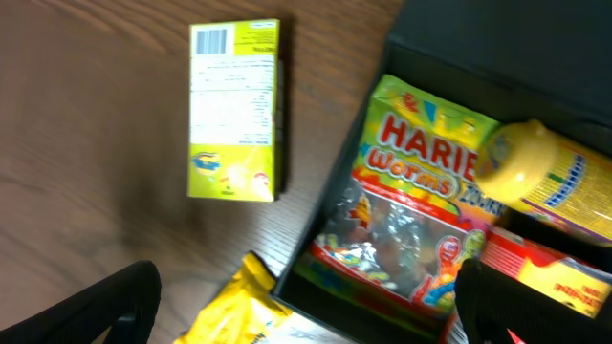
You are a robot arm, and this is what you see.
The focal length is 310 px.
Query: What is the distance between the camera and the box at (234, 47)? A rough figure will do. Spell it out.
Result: Twenty-five centimetres
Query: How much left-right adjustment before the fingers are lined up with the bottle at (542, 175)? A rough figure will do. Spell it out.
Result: Right fourteen centimetres
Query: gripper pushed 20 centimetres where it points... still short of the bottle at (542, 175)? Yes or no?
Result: No
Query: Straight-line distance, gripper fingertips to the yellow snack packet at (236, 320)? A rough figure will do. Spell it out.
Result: Twenty centimetres
